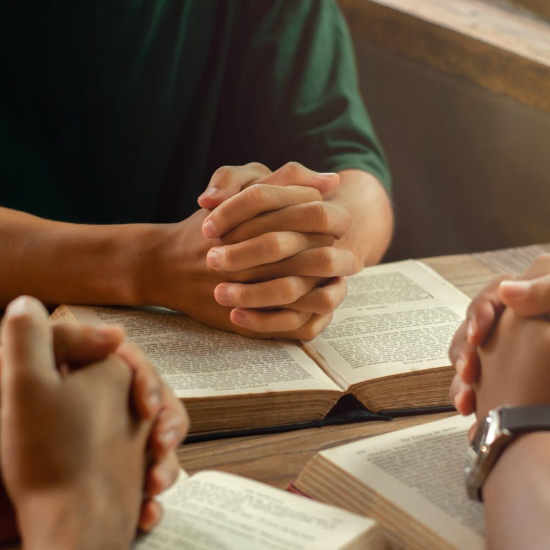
- How far from the camera would you say the watch bezel is? No need to be exact.
- Approx. 47 cm.
- The spot at pixel x=278, y=237 — depth? No need to be exact.
- Approx. 60 cm.
- Could you estimate how far the spot at pixel x=264, y=232 is from the camera? No need to be exact.
- Approx. 61 cm.
- What's the z-distance of the second open book seen at x=313, y=372 from the camera? No need to be exact.
- Approx. 58 cm.
